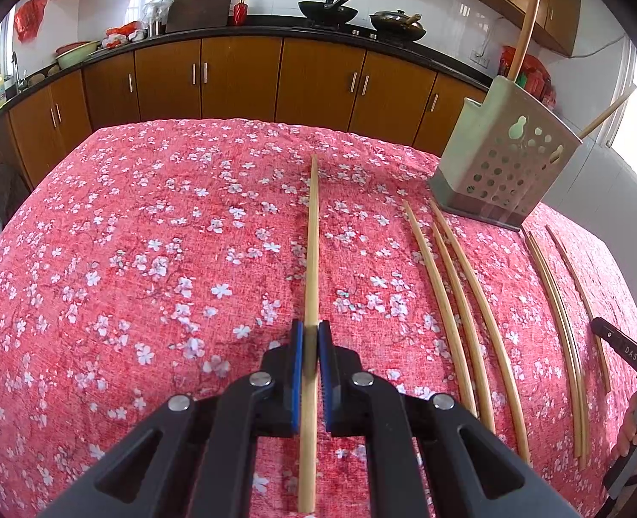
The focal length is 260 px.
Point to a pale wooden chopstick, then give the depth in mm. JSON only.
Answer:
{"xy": [312, 242], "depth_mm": 167}

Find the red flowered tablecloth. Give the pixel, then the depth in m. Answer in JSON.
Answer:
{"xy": [139, 264], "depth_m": 0.134}

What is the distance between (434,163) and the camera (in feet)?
0.990

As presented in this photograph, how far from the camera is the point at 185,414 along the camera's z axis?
57 mm

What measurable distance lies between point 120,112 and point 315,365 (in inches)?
64.15

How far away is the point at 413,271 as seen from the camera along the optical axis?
173 millimetres

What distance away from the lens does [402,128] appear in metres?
1.235

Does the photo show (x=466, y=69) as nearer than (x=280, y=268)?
No

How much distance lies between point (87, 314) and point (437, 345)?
0.207 meters

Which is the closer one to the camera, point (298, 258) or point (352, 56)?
point (298, 258)

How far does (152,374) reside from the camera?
0.098 m

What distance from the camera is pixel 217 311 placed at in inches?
5.04

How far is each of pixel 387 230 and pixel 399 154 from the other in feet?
0.499

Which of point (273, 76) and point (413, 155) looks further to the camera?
point (273, 76)

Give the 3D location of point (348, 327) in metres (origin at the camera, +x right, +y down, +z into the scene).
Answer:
(0.016, 0.037, 0.137)

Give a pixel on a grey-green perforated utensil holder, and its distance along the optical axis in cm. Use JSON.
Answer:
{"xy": [508, 157], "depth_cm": 17.9}

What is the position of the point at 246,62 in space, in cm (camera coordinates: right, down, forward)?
(-31.9, -90.4, 92.2)

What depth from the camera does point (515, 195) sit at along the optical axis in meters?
0.210

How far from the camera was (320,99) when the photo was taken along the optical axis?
3.621ft

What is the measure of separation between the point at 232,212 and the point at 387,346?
0.135 metres
